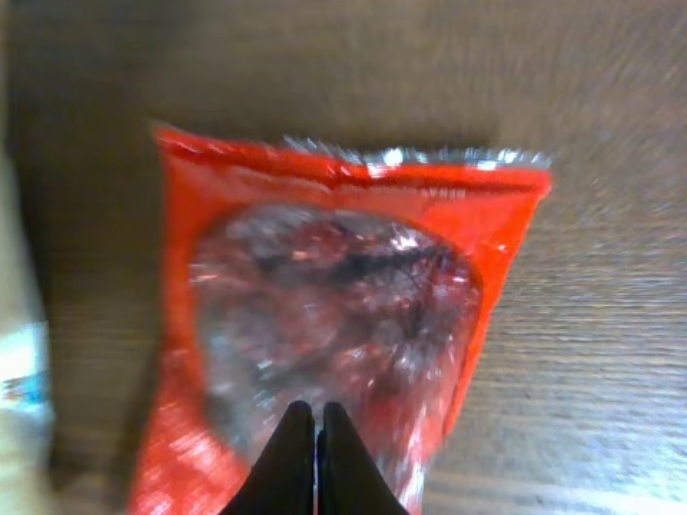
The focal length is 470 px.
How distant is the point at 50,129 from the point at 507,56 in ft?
0.539

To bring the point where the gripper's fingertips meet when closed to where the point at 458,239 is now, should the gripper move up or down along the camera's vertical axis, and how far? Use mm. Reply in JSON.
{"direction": "up", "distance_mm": 40}

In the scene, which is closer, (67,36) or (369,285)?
(369,285)

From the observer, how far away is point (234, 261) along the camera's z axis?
0.152 meters

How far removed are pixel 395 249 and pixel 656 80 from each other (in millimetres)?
88

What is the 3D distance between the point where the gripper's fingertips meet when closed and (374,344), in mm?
54

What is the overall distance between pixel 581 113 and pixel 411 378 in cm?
9.4

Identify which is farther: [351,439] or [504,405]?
[504,405]

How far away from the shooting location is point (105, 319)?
167mm

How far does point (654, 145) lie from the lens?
13.8 centimetres

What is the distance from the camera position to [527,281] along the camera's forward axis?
0.471ft

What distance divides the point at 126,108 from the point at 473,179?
0.124 meters

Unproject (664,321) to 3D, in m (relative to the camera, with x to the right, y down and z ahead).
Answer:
(0.092, 0.018, 0.138)

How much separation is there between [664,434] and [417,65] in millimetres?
131

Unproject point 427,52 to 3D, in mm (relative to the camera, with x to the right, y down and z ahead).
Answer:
(26, -65, 148)

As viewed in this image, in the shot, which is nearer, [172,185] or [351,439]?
[351,439]

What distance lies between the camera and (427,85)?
5.82 inches

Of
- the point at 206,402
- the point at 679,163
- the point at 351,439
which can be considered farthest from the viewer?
the point at 206,402

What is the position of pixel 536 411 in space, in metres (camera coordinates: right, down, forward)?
(0.058, 0.046, 0.143)

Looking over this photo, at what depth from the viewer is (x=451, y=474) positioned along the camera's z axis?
0.484 ft

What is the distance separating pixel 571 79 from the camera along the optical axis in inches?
5.56

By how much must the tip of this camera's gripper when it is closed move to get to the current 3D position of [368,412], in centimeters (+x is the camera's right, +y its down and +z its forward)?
(1.4, 1.4, 5.2)

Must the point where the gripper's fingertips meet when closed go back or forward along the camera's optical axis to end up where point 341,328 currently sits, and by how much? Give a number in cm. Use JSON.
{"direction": "forward", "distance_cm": 5.3}

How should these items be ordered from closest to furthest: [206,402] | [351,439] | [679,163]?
1. [351,439]
2. [679,163]
3. [206,402]

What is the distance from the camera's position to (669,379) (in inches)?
5.42

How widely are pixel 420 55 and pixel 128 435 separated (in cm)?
16.7

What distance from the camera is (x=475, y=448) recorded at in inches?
5.76
